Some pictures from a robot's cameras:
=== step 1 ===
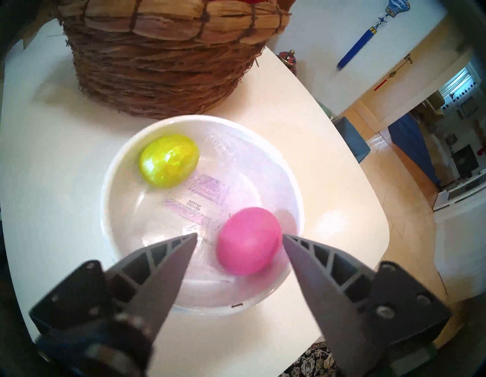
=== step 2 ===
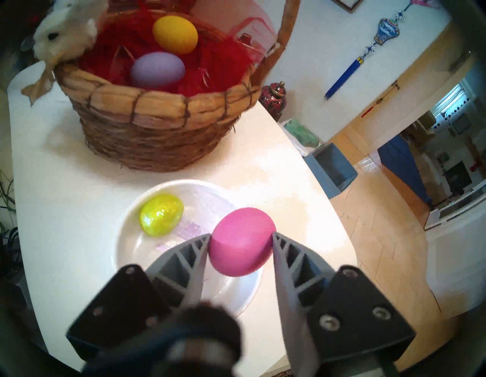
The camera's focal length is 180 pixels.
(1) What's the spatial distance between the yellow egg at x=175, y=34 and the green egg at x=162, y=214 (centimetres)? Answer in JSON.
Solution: {"result_cm": 18.5}
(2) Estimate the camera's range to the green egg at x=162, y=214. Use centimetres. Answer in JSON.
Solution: {"result_cm": 16.3}
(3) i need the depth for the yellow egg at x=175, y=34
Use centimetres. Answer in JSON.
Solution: {"result_cm": 17.0}
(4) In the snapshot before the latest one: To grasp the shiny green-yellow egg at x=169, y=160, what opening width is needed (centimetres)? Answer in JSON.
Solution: {"result_cm": 4.4}
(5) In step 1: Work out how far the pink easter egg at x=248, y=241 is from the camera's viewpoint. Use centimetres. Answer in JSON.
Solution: {"result_cm": 11.7}
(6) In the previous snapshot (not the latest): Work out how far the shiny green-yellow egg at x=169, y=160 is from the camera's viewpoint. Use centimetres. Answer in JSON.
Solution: {"result_cm": 12.0}
